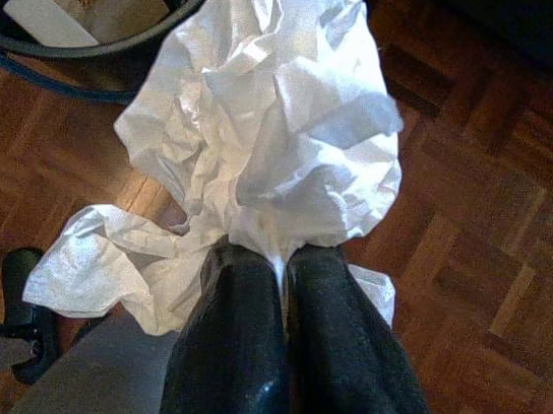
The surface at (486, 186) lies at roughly 0.688 m from the camera.
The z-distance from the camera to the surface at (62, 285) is 0.099 m.
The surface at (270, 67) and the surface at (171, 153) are 0.039 m apart.
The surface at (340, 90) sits 0.073 m from the camera.
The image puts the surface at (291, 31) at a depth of 0.084 m.
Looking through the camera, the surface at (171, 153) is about 0.108 m away.
